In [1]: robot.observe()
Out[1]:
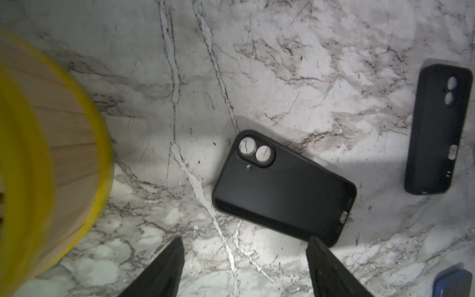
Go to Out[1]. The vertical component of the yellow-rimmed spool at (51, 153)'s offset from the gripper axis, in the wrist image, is five centimetres up.
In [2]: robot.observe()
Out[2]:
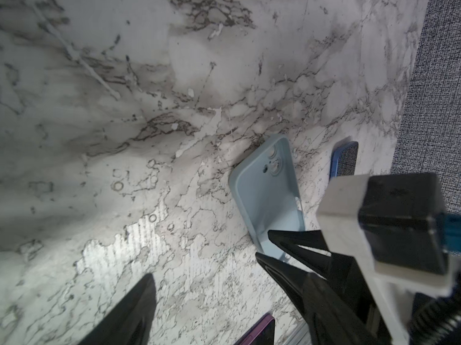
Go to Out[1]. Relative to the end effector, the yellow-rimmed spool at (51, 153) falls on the left.
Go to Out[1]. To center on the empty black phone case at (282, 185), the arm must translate right.
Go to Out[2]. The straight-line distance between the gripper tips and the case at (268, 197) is thirteen centimetres.
